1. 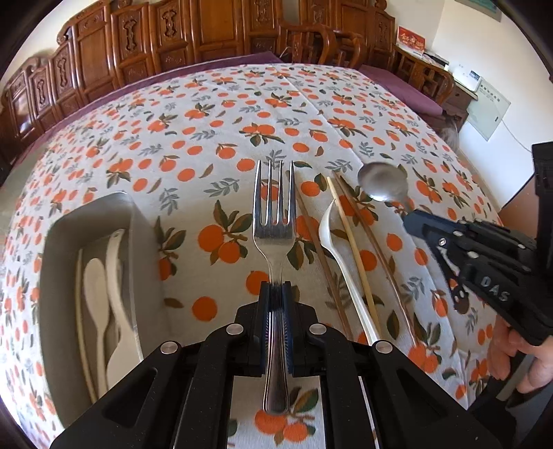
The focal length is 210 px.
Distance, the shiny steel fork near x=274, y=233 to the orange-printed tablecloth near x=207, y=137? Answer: 20.2 centimetres
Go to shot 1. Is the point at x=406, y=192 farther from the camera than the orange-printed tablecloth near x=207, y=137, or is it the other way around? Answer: The orange-printed tablecloth near x=207, y=137
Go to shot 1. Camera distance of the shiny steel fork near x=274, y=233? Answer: 13.5 centimetres
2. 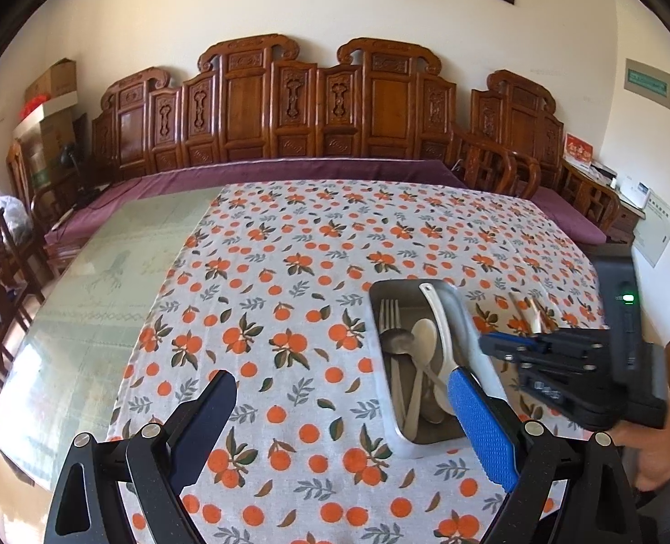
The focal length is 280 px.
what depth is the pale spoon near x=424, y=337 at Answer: 32.1 centimetres
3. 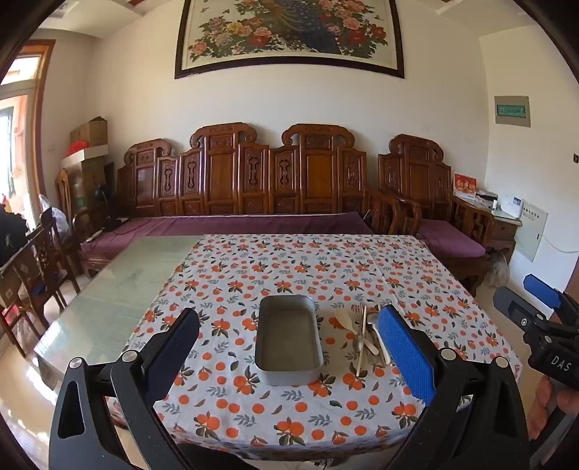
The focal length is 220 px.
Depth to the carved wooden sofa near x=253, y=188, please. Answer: 153.2 centimetres
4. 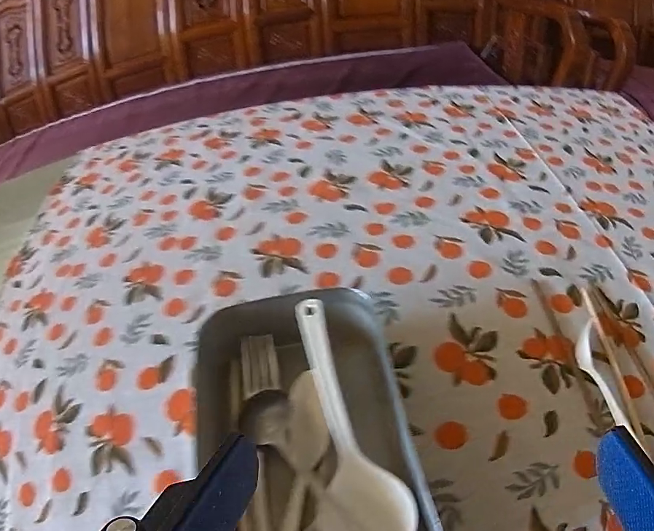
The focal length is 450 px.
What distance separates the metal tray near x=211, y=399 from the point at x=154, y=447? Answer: 6.8 centimetres
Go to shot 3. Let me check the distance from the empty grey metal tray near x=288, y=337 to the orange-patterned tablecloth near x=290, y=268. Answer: 29.0 centimetres
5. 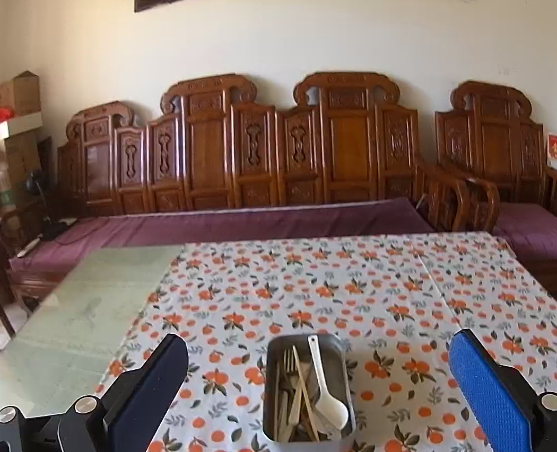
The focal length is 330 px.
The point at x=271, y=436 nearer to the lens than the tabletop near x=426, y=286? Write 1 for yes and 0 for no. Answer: 1
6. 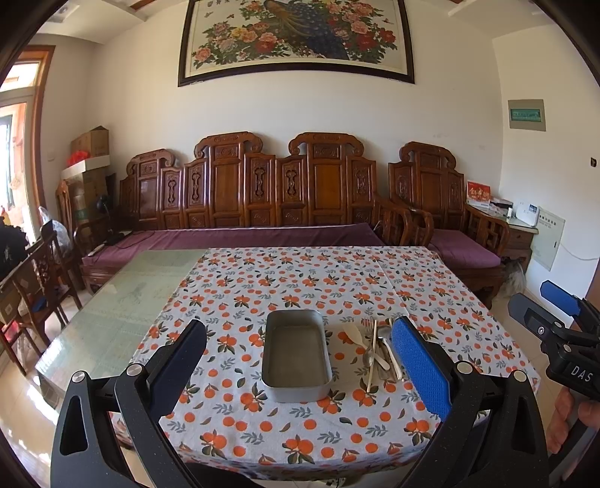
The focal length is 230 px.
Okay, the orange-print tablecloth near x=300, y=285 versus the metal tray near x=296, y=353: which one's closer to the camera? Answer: The metal tray
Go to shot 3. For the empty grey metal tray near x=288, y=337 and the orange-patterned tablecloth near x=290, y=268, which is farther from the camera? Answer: The orange-patterned tablecloth
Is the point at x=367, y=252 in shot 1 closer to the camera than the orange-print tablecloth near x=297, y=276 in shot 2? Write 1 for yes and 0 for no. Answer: 1
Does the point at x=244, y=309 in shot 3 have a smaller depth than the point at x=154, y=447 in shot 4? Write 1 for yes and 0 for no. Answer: 0
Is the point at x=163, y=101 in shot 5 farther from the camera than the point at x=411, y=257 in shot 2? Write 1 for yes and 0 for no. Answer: 1
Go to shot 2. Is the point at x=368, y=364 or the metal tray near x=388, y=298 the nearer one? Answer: The point at x=368, y=364
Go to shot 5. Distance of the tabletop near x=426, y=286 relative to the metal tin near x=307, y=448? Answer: 49.3 centimetres
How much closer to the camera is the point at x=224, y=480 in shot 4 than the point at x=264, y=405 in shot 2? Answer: 17.2 centimetres
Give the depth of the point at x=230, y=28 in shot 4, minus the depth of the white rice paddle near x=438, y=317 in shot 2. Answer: 85.4 centimetres
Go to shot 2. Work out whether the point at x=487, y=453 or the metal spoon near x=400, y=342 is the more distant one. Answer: The metal spoon near x=400, y=342
